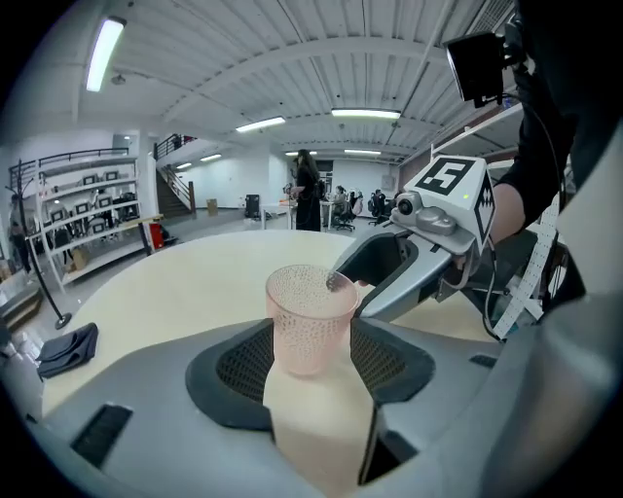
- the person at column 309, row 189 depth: 1.9m
